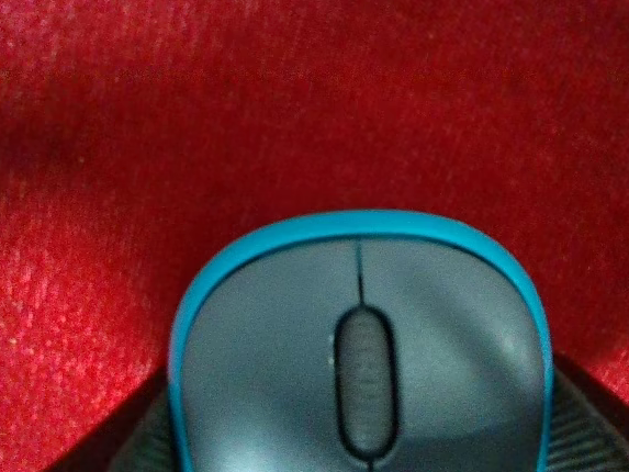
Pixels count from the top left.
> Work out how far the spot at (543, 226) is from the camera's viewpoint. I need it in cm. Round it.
11
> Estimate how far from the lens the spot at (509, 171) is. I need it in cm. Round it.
11
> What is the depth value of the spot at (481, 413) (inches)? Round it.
4
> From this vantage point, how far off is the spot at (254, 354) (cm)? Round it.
9
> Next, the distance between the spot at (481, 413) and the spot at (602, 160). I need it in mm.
44
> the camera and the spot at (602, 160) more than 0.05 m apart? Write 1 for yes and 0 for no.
1
